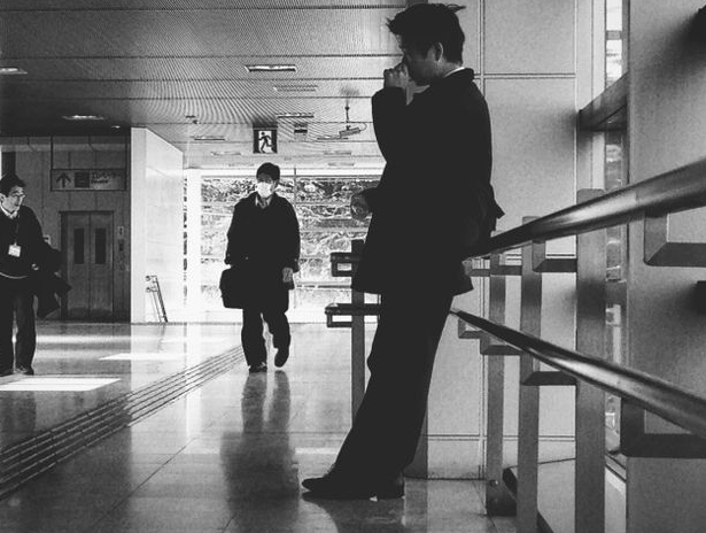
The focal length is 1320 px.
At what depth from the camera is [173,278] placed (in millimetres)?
29038

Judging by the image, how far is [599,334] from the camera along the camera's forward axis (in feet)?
8.47

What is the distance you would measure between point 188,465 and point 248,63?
1259 centimetres

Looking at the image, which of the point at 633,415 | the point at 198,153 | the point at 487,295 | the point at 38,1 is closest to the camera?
the point at 633,415

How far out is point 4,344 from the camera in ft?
36.3

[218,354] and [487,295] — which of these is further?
[218,354]

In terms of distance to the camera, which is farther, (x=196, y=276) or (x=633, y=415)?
(x=196, y=276)

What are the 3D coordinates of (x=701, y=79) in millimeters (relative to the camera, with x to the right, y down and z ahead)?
(1036, -554, 4021)

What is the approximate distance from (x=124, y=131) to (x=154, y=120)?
7.92ft

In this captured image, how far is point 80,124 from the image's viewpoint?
24.7m

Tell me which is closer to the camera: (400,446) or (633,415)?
(633,415)

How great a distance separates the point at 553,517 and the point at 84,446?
2998mm

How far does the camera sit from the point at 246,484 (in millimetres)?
5280

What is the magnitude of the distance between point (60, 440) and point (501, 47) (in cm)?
288

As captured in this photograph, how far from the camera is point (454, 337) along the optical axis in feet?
19.6

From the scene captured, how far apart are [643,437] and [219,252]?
3275 centimetres

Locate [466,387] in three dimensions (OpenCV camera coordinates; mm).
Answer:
(502, 538, 5895)

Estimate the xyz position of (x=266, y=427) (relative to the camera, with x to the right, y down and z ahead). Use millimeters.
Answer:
(-481, 899, 7323)

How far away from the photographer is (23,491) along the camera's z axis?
5025 mm

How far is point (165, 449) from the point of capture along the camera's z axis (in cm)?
631

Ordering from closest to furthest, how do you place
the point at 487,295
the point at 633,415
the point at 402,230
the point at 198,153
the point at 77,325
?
the point at 633,415 < the point at 402,230 < the point at 487,295 < the point at 77,325 < the point at 198,153

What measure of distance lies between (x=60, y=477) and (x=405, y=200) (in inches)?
80.1

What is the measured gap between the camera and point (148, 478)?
5.39 metres
